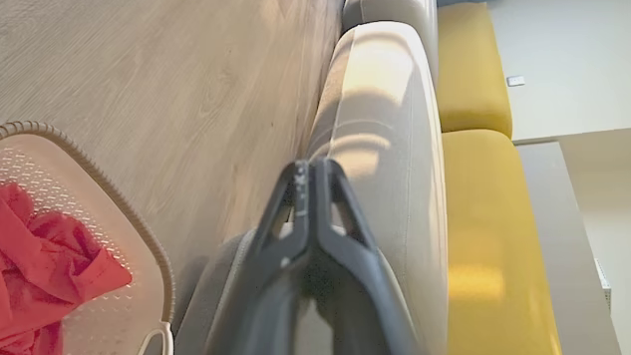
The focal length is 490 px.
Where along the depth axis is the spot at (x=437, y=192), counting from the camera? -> 1.31 m
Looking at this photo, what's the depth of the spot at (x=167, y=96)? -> 0.83 m
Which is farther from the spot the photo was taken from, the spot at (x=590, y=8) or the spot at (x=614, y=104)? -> the spot at (x=590, y=8)
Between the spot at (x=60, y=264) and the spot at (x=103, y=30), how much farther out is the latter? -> 0.19 m
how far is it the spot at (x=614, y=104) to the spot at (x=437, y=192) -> 1.91 m
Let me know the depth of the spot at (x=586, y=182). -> 2.69 m
